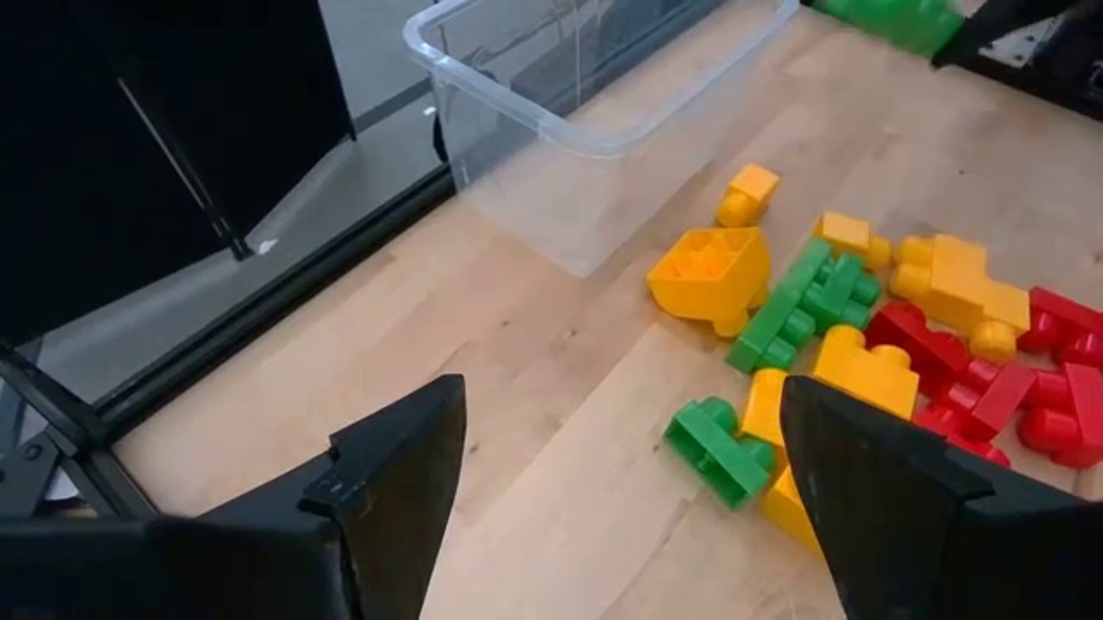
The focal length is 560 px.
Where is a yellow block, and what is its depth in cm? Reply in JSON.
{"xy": [752, 186], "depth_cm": 46.2}
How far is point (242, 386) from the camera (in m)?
0.38
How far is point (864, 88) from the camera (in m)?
0.61
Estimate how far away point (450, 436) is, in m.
0.10
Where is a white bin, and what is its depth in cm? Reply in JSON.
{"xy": [588, 86], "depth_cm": 55.8}
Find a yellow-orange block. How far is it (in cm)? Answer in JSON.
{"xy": [871, 376], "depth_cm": 36.6}
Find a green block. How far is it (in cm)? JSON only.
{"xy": [733, 464], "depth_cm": 32.6}
